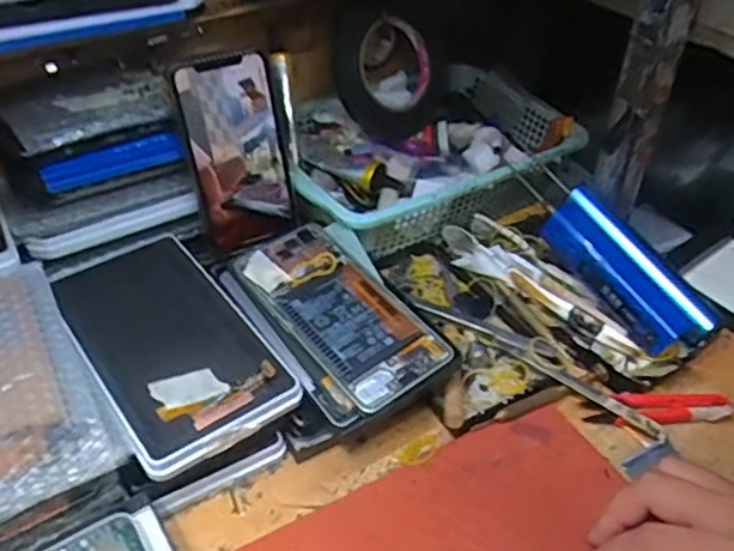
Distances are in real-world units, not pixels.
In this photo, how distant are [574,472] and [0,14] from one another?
0.438 meters

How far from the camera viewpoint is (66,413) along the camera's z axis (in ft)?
1.172

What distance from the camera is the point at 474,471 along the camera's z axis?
42.2 cm

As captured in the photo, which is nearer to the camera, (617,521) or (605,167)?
(617,521)

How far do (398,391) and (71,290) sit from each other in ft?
0.725

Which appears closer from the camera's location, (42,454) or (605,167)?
(42,454)

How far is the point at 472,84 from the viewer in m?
0.674

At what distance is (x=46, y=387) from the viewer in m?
0.365

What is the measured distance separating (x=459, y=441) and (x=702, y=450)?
6.19 inches

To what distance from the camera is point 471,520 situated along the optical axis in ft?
1.306

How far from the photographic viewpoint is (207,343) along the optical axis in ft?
1.428

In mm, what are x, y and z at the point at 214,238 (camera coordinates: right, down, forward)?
(-114, -27, 514)

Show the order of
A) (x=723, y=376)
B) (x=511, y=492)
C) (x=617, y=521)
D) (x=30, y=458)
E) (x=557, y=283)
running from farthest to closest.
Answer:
(x=557, y=283)
(x=723, y=376)
(x=511, y=492)
(x=617, y=521)
(x=30, y=458)

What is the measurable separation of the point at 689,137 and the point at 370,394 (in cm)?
68.4

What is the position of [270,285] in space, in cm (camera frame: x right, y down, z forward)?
(-6.7, 0.7, 46.9)

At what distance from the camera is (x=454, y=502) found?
0.407m

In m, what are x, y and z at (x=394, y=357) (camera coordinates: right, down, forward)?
(0.018, 0.052, 0.434)

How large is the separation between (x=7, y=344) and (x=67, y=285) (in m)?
0.067

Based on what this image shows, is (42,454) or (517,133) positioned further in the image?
(517,133)

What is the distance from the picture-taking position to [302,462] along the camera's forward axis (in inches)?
17.00

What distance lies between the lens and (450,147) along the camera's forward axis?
63.6 cm

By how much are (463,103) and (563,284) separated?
23.8 centimetres

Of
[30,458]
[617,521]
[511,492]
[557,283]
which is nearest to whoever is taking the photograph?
[30,458]
